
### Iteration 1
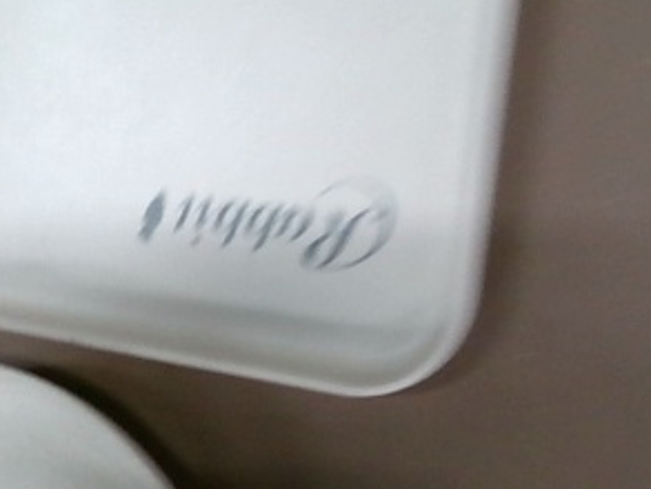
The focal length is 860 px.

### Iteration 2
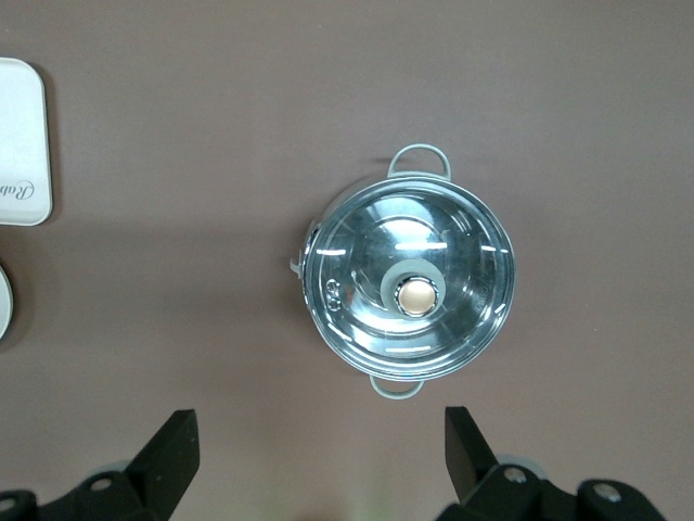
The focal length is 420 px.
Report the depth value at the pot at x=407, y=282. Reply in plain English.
The pot at x=407, y=282 is at a depth of 439 millimeters.
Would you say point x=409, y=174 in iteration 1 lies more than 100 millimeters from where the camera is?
Yes.
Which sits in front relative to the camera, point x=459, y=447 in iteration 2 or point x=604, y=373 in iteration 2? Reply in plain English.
Of the two, point x=459, y=447 in iteration 2 and point x=604, y=373 in iteration 2, the one nearest the camera is point x=459, y=447 in iteration 2.
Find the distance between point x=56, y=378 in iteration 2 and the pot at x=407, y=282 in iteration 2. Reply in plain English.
The 3D distance between point x=56, y=378 in iteration 2 and the pot at x=407, y=282 in iteration 2 comes to 581 millimeters.
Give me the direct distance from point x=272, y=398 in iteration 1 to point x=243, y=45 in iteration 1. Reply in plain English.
The direct distance between point x=272, y=398 in iteration 1 and point x=243, y=45 in iteration 1 works out to 110 millimeters.
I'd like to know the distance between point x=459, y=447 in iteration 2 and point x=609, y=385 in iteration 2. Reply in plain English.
Measured point to point, point x=459, y=447 in iteration 2 and point x=609, y=385 in iteration 2 are 649 millimeters apart.
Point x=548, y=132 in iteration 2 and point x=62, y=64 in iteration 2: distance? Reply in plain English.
Measured in 3D, the distance from point x=548, y=132 in iteration 2 to point x=62, y=64 in iteration 2 is 665 millimeters.
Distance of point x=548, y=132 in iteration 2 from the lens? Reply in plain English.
Point x=548, y=132 in iteration 2 appears at a camera distance of 571 millimeters.
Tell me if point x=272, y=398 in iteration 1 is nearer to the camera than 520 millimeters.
Yes.
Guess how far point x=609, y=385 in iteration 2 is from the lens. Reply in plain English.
The camera sees point x=609, y=385 in iteration 2 at a depth of 644 millimeters.
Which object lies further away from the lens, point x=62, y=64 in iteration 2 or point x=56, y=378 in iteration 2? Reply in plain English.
Between point x=56, y=378 in iteration 2 and point x=62, y=64 in iteration 2, the one that lies farther from the camera is point x=56, y=378 in iteration 2.
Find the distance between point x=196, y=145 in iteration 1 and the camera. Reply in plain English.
From where the picture was taken, point x=196, y=145 in iteration 1 is about 276 millimeters away.
